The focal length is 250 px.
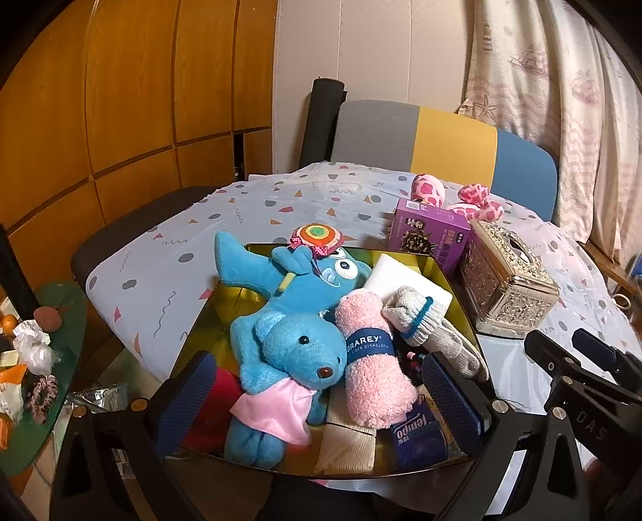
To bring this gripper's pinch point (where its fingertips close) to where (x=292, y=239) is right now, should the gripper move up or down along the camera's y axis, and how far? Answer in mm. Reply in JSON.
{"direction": "up", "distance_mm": 80}

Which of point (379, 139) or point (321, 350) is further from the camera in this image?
point (379, 139)

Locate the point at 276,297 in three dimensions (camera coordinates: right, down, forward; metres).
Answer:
(-0.042, 0.018, 0.243)

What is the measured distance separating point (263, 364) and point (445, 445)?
153 mm

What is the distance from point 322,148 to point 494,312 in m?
1.136

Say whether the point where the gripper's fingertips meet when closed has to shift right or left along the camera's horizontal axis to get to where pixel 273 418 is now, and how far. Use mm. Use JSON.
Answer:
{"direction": "left", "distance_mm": 33}

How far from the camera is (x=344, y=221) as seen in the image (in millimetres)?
513

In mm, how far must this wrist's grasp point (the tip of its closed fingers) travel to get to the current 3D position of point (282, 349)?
56

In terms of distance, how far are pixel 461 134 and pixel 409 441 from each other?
112.2 centimetres

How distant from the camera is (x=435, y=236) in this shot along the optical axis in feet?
1.080

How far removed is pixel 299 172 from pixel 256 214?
1.199 ft

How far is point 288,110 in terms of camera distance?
1231 mm

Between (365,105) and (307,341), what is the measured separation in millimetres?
1157

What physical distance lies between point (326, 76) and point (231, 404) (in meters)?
1.513

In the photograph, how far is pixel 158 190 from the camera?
76.2 cm

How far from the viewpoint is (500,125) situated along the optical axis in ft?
2.571

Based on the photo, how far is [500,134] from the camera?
72.4 cm

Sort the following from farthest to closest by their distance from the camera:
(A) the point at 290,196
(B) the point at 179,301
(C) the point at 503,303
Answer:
(A) the point at 290,196
(B) the point at 179,301
(C) the point at 503,303

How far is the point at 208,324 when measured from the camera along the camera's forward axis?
24.0 centimetres

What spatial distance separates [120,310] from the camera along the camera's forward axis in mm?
292

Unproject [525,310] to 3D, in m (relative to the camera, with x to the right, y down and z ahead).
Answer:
(0.267, 0.040, 0.234)

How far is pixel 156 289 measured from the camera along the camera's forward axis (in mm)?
328

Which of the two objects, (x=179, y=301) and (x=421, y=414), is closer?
(x=421, y=414)

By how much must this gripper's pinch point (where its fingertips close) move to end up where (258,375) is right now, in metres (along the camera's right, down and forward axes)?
(-0.044, 0.036, 0.038)

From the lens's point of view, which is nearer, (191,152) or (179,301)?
(179,301)

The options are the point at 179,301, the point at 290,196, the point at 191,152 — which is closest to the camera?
the point at 179,301

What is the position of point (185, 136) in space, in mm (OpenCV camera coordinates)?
(-554, -594, 784)
